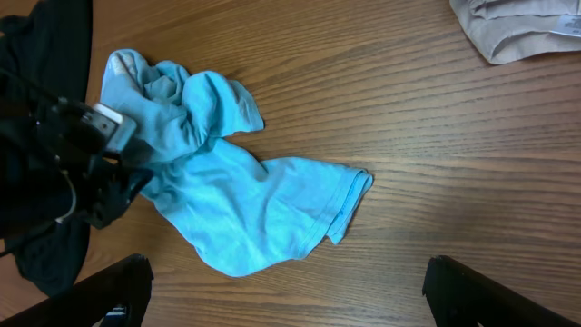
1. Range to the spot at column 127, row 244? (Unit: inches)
19.4 in
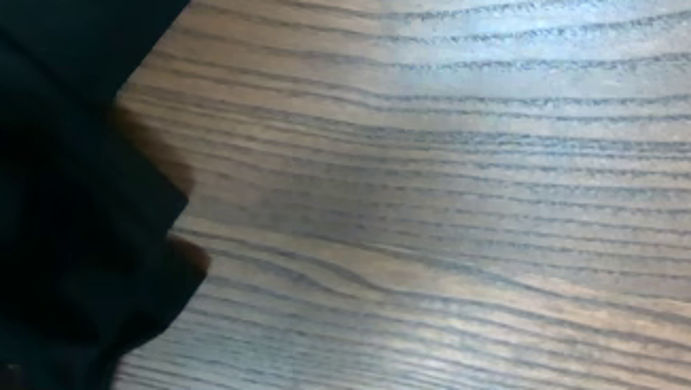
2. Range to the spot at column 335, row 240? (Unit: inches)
9.1 in
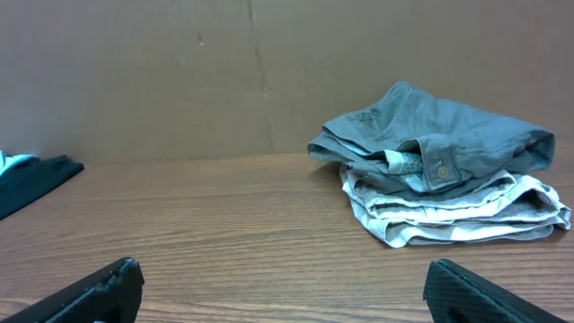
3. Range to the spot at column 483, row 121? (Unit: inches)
17.4 in
